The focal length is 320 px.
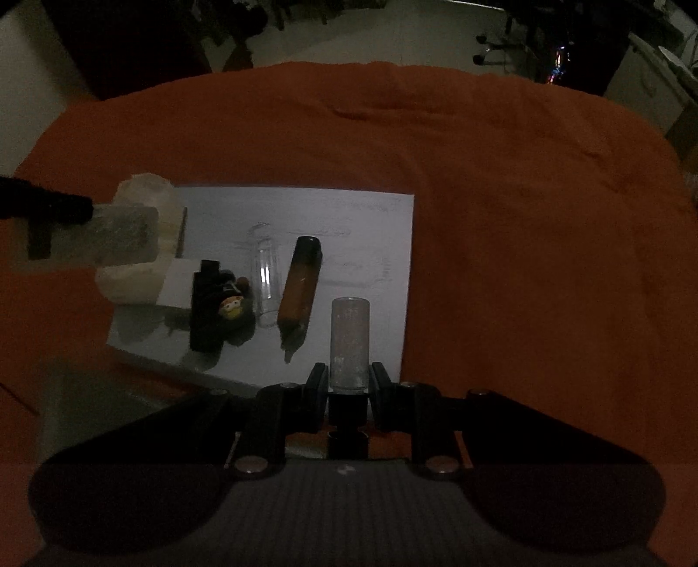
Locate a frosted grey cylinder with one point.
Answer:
[350,340]

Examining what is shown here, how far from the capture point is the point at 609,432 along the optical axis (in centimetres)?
31.1

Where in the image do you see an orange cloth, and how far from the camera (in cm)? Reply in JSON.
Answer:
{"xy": [524, 218], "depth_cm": 43.8}

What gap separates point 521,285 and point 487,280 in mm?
52

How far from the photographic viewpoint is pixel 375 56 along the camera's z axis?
4.671ft

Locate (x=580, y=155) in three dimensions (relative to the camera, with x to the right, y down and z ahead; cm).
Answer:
(43.8, -28.3, 47.2)

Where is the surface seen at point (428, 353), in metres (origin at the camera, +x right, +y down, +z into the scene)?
(0.088, 0.064, 0.385)

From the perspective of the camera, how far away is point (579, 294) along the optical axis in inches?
15.19

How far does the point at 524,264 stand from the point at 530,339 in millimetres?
109

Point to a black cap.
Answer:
(308,248)

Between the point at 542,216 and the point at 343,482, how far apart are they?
0.51 m

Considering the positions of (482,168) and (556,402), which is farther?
(482,168)

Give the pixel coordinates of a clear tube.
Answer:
[267, 279]

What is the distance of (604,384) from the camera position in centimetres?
33.6

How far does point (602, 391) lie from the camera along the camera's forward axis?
33.3 cm

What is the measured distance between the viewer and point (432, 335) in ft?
1.29

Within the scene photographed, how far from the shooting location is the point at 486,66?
1313 millimetres

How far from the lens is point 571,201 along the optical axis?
441 millimetres

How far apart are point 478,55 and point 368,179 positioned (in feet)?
5.34

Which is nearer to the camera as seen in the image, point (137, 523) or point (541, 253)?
point (137, 523)

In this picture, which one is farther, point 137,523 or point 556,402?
point 556,402

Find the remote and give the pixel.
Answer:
(118, 236)
